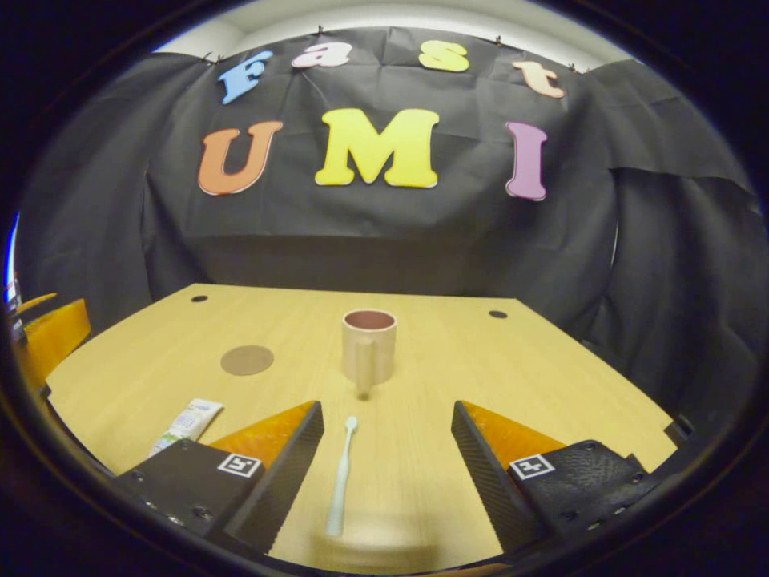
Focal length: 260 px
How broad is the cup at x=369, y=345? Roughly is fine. Probably around 0.07 meters.
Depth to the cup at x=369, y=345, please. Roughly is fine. It's about 0.29 meters away.
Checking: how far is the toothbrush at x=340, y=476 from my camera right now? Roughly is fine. It's roughly 0.18 meters from the lens.
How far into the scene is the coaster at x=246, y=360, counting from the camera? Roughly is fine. The camera is 0.36 meters from the coaster at x=246, y=360.
